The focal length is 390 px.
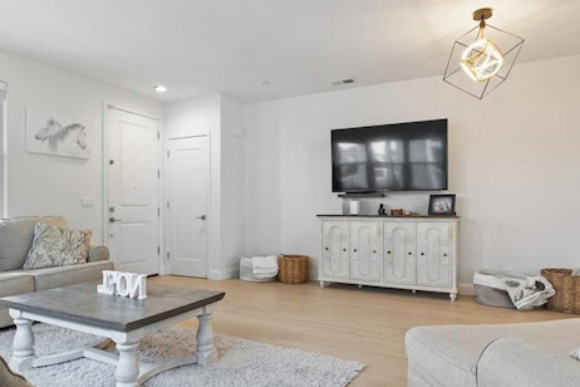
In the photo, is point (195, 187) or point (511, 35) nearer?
point (511, 35)

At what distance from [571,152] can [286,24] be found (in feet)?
10.5

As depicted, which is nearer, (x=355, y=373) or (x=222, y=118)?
(x=355, y=373)

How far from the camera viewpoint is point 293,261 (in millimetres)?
5074

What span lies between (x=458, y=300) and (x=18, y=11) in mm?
4826

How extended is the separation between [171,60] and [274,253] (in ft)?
9.52

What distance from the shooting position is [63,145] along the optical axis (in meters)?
4.41

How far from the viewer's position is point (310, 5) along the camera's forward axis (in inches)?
120

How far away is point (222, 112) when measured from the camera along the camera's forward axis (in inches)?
213

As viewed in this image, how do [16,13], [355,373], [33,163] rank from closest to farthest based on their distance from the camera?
[355,373]
[16,13]
[33,163]

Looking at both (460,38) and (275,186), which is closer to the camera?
(460,38)

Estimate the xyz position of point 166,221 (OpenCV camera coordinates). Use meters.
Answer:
(-1.83, 0.42, 5.72)

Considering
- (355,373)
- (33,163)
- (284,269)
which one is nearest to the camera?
(355,373)

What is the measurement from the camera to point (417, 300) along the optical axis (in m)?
4.13

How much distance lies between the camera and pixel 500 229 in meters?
4.34

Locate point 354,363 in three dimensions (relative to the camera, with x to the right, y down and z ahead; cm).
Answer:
(40, 106, 236)

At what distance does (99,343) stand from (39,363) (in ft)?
1.46

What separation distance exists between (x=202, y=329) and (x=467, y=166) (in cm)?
359

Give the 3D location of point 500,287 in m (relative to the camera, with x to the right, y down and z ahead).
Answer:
(2.08, 0.93, 3.83)

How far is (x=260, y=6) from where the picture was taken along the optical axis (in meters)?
3.08

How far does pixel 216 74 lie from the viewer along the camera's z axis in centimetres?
463

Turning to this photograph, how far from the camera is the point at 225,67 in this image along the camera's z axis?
4383 mm

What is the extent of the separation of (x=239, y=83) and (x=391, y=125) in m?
1.96
